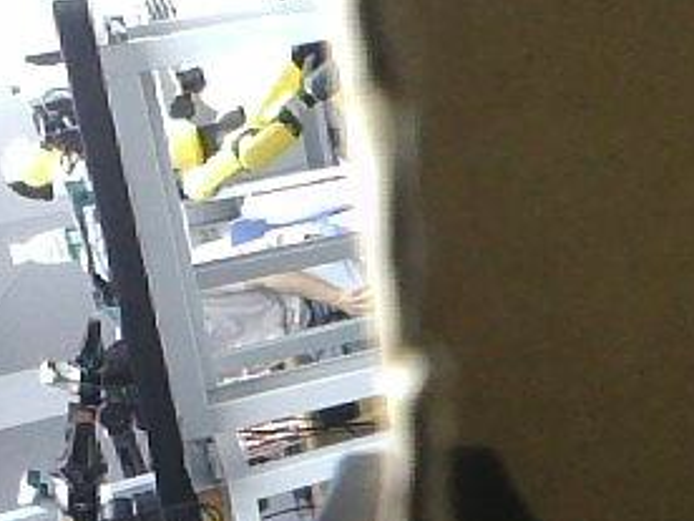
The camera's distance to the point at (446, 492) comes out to 11 centimetres.
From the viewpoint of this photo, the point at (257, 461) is 207 centimetres away.
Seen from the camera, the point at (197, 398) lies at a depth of 194 centimetres.
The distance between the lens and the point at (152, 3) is 346 centimetres.
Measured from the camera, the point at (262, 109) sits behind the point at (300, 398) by 148 centimetres.
